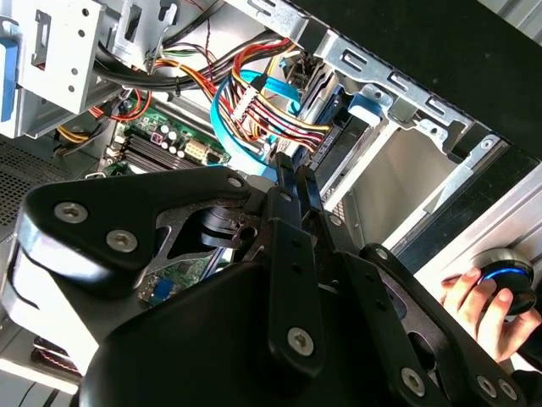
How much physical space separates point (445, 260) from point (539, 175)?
0.466 ft

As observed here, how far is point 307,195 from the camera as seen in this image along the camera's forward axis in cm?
14.1

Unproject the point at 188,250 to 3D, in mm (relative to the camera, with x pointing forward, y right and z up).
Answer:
(113, -27, -16)

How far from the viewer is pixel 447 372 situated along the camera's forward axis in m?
0.086

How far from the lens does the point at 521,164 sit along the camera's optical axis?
0.166 metres

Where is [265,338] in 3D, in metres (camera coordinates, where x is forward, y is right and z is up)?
(0.063, -0.001, -0.026)

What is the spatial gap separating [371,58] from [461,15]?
0.125 feet

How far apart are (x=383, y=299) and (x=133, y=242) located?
64 millimetres

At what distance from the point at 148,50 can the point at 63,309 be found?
0.835 feet

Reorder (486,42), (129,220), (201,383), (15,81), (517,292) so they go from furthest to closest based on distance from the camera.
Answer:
(517,292)
(15,81)
(486,42)
(129,220)
(201,383)

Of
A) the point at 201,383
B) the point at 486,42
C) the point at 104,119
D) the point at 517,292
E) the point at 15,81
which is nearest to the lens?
the point at 201,383

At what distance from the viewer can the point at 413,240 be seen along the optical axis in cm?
19.8

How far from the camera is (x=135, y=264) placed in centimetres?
7.0

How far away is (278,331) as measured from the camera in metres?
0.064

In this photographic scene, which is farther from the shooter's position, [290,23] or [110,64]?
[110,64]

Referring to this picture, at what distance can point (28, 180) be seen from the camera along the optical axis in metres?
0.325

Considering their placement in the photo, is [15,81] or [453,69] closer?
[453,69]

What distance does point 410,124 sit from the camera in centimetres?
18.2

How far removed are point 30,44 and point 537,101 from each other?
24.9 centimetres

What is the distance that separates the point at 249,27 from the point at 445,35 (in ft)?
0.684

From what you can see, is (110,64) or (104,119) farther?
(104,119)

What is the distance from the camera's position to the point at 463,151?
6.76 inches

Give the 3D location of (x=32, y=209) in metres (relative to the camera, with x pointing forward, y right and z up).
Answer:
(0.069, -0.049, -0.002)
